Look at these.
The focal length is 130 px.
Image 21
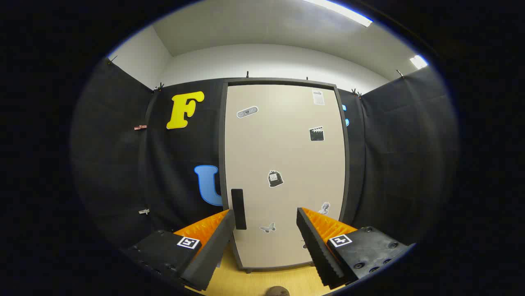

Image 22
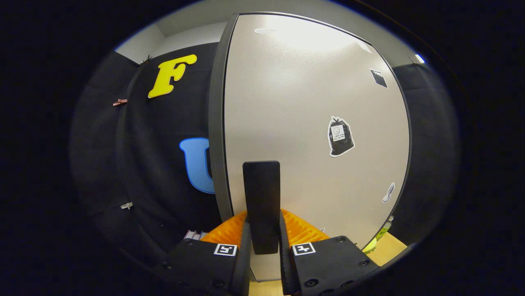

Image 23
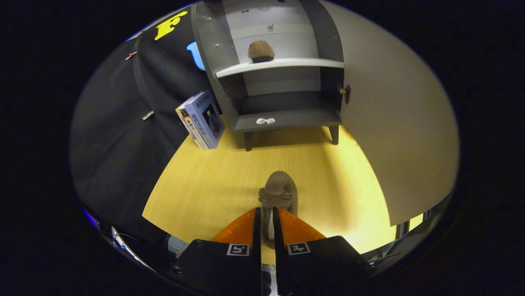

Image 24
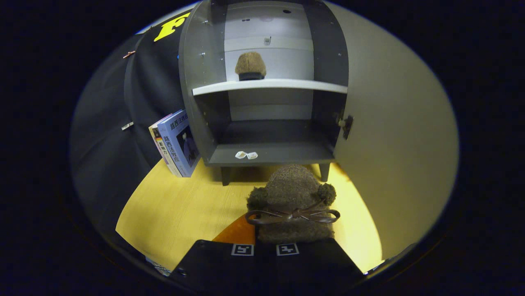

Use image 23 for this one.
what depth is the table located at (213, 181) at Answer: Depth: 0.425 m.
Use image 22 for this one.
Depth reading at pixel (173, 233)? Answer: About 0.495 m.
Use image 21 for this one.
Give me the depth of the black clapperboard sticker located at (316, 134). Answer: Maybe 0.356 m.
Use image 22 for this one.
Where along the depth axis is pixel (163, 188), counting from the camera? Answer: It's about 0.535 m away.
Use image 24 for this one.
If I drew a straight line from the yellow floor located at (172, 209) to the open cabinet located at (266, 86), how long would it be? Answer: Somewhere around 0.453 m.
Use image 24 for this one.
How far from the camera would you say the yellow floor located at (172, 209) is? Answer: Maybe 0.302 m.
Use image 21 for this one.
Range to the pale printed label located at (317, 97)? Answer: It's about 0.365 m away.
